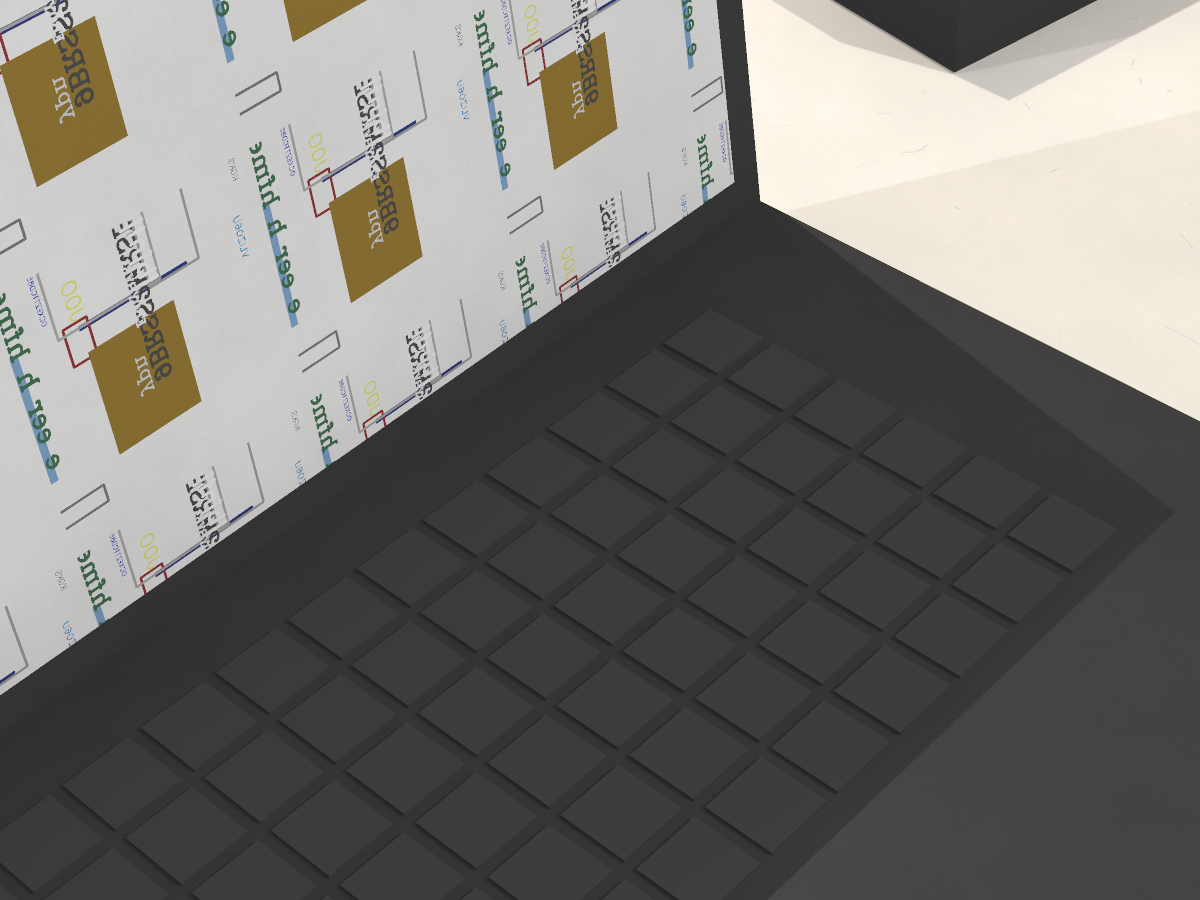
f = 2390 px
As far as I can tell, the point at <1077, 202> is 596 millimetres from the camera.
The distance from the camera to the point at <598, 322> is 550 millimetres.
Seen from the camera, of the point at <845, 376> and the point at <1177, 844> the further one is the point at <845, 376>.
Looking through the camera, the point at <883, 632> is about 475 millimetres away.
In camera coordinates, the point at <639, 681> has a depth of 466 millimetres.
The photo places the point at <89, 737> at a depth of 462 millimetres.
